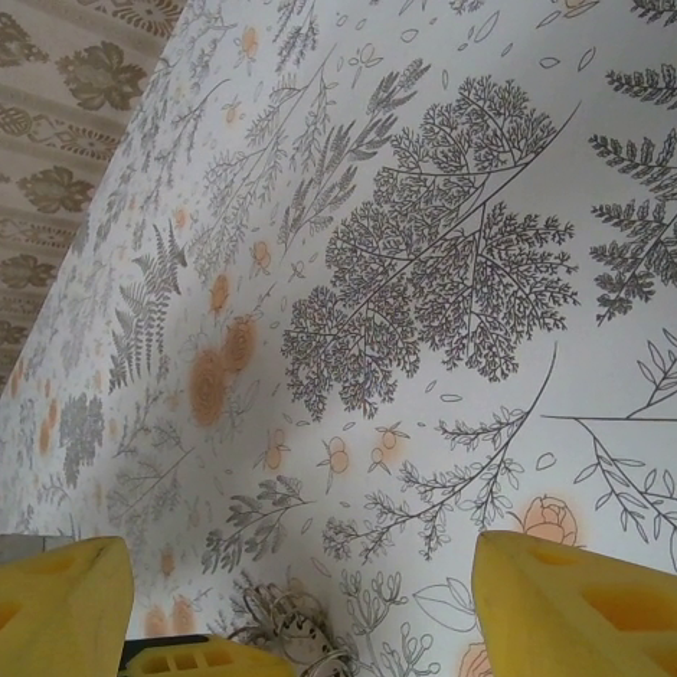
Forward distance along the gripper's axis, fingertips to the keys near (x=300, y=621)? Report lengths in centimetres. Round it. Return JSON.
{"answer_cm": 10}

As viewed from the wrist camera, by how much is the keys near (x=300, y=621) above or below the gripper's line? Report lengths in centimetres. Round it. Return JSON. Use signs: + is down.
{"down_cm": 14}

